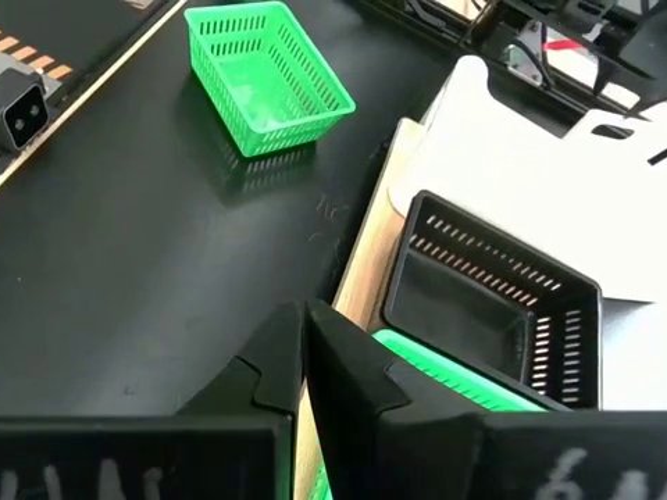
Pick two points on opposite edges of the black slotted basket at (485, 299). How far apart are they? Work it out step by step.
Real span ~ 15.9 cm
Edge pixels: (396, 252), (599, 353)
Span in pixels = sqrt((599 - 396)**2 + (353 - 252)**2) = 227 px
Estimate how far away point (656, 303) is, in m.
0.501
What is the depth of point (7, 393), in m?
0.294
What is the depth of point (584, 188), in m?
0.447
